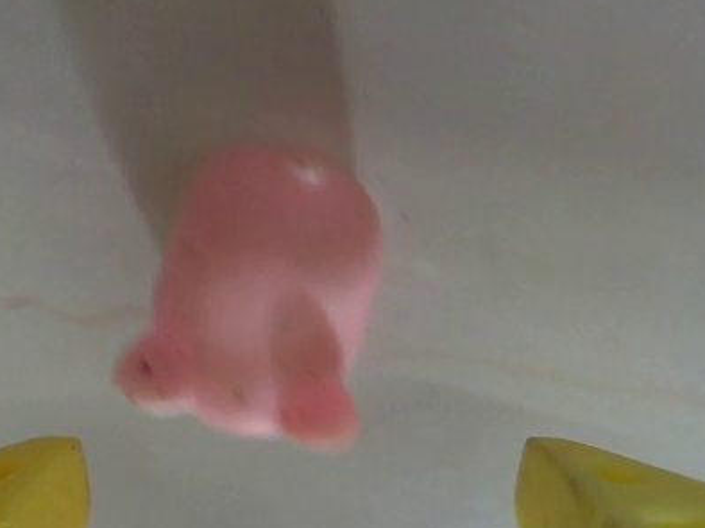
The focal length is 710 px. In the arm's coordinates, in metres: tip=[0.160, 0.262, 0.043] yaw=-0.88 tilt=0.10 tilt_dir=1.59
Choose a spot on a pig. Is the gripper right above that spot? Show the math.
Pig: pixel (247, 349)
Spot straight below the gripper: (305, 457)
Offset right in the picture: about -0.007 m
Offset up in the picture: about 0.018 m
Picture right, in the arm's axes = (cos(yaw), sin(yaw)) = (cos(-0.88), sin(-0.88)) = (0.637, -0.771)
Picture up, in the arm's axes = (-sin(yaw), cos(yaw)) = (0.771, 0.637)
Move = offset right * picture right + offset up * picture up = -0.007 * (0.637, -0.771) + 0.018 * (0.771, 0.637) = (0.009, 0.017) m
Goal = tip + move = (0.160, 0.262) + (0.009, 0.017) = (0.169, 0.279) m
Length of the move = sqrt(0.009^2 + 0.017^2) = 0.019 m
Lined up (within 0.02 m)? 0.019 < 0.02, so yes
